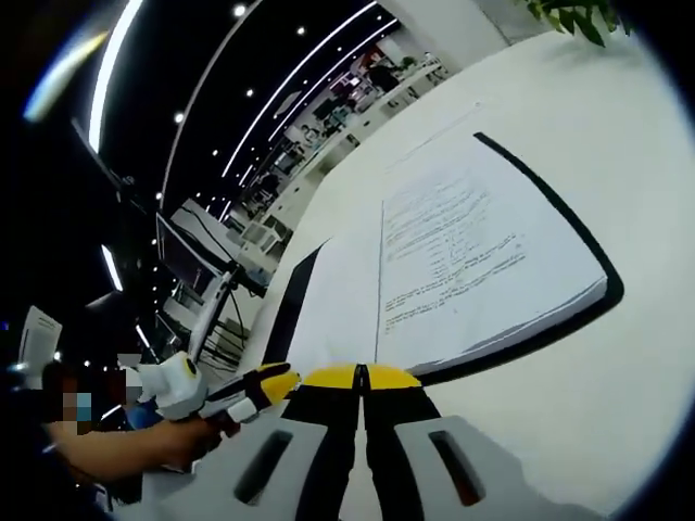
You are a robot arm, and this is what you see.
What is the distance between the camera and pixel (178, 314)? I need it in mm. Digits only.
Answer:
4413
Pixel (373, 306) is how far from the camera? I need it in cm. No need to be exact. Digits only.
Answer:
23
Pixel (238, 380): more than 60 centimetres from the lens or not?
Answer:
No
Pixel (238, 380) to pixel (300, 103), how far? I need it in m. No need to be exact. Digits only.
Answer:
6.72
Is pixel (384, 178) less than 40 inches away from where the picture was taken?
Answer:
Yes
